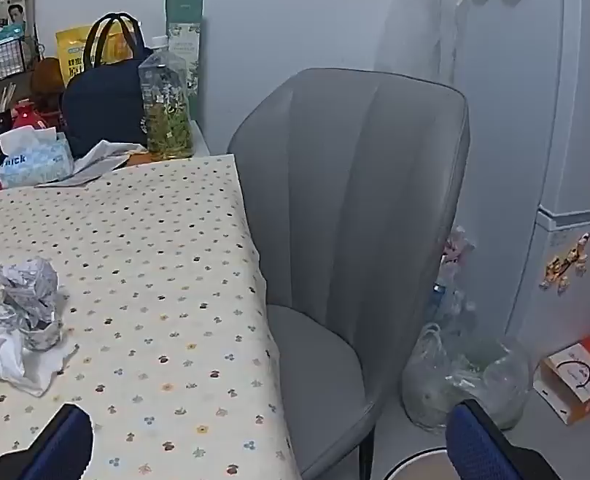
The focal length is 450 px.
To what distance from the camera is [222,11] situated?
3.528 ft

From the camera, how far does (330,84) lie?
0.795 meters

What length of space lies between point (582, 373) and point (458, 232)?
0.591m

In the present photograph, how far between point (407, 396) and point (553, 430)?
476mm

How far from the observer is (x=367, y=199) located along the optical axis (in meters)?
0.726

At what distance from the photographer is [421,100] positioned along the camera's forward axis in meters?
0.653

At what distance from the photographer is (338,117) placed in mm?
776

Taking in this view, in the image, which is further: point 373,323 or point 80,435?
point 373,323

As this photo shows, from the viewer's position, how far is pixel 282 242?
2.826 ft

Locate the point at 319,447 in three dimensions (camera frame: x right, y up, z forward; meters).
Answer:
(0.038, -0.295, 0.593)

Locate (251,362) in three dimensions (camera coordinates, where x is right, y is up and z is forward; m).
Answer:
(-0.034, -0.095, 0.338)

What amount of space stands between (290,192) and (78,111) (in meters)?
0.454

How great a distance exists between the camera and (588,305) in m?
1.163

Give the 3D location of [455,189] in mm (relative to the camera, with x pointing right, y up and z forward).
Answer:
(213, 69, 567)

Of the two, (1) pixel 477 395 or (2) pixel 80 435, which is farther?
(1) pixel 477 395

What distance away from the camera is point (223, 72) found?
1153 millimetres

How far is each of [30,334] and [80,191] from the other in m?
0.419

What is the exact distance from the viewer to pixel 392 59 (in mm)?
1219

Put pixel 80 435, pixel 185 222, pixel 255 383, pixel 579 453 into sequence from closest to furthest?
pixel 80 435
pixel 255 383
pixel 185 222
pixel 579 453

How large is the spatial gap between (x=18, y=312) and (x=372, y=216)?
0.539 meters

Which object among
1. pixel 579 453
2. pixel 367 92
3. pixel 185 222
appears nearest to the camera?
pixel 185 222

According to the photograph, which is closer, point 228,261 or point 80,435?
point 80,435

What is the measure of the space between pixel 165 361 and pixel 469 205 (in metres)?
1.123
